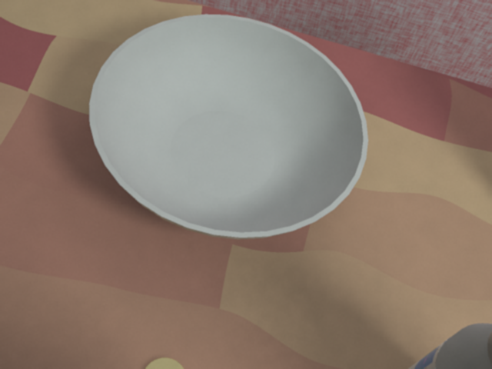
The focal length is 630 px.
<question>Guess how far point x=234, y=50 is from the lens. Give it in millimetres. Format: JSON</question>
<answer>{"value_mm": 421}</answer>
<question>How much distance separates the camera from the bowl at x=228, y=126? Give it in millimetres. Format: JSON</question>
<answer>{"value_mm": 413}</answer>
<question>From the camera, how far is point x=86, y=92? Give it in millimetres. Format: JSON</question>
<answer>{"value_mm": 412}</answer>
